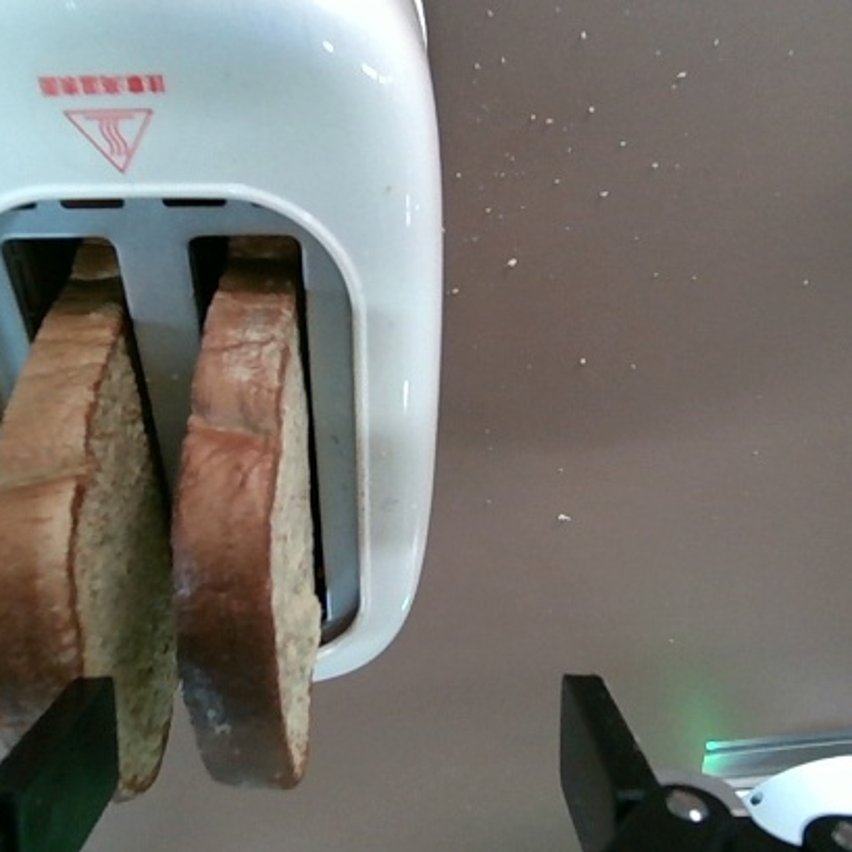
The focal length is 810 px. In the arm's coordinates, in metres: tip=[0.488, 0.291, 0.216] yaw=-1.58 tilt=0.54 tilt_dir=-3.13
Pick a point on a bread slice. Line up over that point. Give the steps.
Bread slice: pixel (67, 569)
Spot straight below the gripper: (349, 489)
Gap right in the picture ≈ -0.048 m
Gap up in the picture ≈ 0.035 m (as if seen from straight overhead; perspective puts the point's pixel below the landing spot)
Picture right, in the arm's axes = (cos(yaw), sin(yaw)) = (cos(-1.58), sin(-1.58)) = (-0.009, -1.000)
Picture up, in the arm's axes = (-sin(yaw), cos(yaw)) = (1.000, -0.009)
Move = gap right · picture right + gap up · picture up = -0.048 · (-0.009, -1.000) + 0.035 · (1.000, -0.009) = (0.035, 0.048) m
Goal = tip + move = (0.488, 0.291) + (0.035, 0.048) = (0.523, 0.339) m
Length of the move = √(0.035² + 0.048²) = 0.059 m
Lined up to begin with (within 0.02 m)? 0.059 ≥ 0.02, so no
